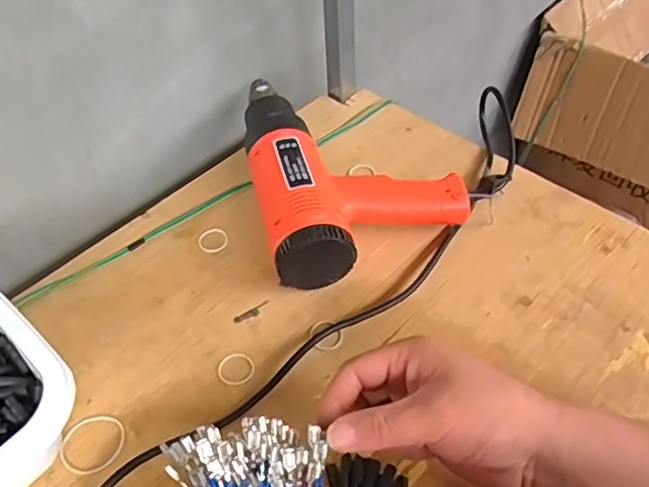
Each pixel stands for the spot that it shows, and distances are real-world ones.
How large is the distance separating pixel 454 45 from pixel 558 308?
0.685m

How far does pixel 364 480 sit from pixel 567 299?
0.793ft

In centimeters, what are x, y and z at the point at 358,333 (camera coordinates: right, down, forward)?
(2.9, 7.6, 50.1)

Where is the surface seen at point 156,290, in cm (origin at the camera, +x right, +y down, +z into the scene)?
(-15.5, 4.3, 54.9)

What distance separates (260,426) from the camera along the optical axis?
1.161 feet

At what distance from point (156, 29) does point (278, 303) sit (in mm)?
311

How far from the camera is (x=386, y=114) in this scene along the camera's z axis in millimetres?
699

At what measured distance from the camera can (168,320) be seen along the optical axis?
1.728ft

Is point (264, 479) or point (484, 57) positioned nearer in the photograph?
point (264, 479)

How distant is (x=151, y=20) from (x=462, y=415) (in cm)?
48.7

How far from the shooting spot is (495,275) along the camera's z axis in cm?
53.8

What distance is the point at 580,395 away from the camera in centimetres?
46.5

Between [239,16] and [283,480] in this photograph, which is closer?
[283,480]

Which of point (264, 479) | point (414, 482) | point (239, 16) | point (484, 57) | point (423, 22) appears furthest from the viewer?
point (484, 57)

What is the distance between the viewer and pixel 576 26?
4.160 ft

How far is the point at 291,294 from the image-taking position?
1.771ft

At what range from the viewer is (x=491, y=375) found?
0.353m

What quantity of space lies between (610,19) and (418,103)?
0.711m

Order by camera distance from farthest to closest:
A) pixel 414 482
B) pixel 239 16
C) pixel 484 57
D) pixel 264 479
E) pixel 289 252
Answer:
pixel 484 57, pixel 239 16, pixel 289 252, pixel 414 482, pixel 264 479

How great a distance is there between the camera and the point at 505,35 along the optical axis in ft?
3.901

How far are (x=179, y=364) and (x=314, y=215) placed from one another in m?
0.167

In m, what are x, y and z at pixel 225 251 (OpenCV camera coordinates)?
(-0.096, 0.007, 0.577)

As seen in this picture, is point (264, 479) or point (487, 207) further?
point (487, 207)
